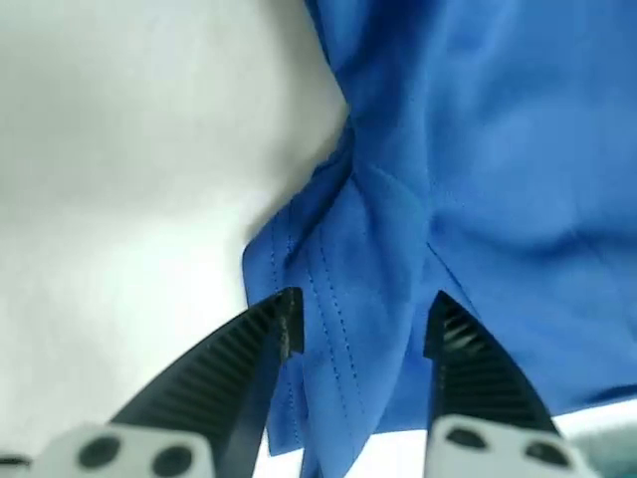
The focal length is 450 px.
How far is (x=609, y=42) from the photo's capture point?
5.68 inches

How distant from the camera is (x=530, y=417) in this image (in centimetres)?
8.3

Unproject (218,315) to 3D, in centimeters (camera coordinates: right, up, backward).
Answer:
(-4.0, -2.7, -16.2)

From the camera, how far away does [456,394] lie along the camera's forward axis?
88 millimetres

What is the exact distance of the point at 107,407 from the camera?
168 mm

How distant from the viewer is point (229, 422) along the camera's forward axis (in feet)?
0.27

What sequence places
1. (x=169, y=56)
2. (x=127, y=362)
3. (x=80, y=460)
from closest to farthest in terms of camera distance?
(x=80, y=460)
(x=169, y=56)
(x=127, y=362)

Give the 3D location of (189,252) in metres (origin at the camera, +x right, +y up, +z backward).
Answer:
(-0.048, -0.004, -0.154)

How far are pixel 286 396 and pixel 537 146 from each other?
0.411ft

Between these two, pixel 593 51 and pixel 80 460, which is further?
pixel 593 51

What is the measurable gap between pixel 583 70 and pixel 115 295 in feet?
0.57

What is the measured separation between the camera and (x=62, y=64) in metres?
0.13

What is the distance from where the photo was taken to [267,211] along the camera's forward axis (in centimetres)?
15.3

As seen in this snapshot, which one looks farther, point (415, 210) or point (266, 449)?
point (266, 449)

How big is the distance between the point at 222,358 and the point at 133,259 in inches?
2.78

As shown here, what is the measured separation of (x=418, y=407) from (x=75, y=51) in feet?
0.56

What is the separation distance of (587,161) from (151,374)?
17.3 centimetres

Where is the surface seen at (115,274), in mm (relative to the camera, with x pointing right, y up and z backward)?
(-72, -12, -153)

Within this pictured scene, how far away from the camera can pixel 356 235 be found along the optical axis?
147 mm

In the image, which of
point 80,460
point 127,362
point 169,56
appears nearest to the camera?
point 80,460

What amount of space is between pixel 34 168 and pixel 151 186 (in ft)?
0.12

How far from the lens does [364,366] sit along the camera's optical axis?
0.493 ft
